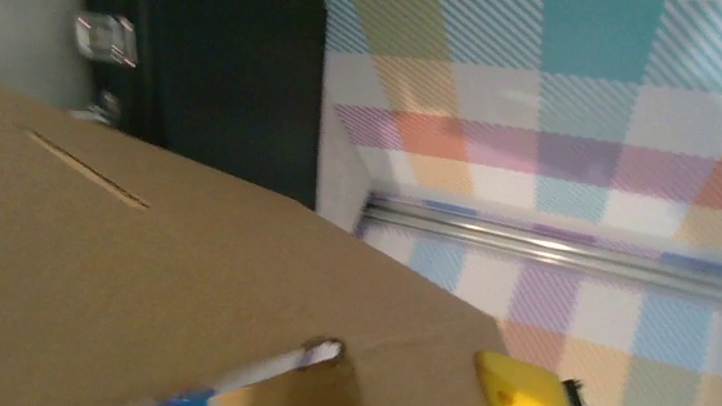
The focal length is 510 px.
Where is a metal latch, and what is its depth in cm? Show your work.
Pixel: (107, 40)
Endpoints: (103, 61), (109, 15)
Size in pixels = sqrt((109 - 103)^2 + (61 - 15)^2) = 46 px
Real size ≈ 2.7 cm
Distance = focal length * real size / size in pixels = 510 * 2.7 / 46 = 29.9 cm
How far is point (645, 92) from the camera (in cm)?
44.7
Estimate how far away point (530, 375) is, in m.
0.180
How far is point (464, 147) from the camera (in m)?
0.626
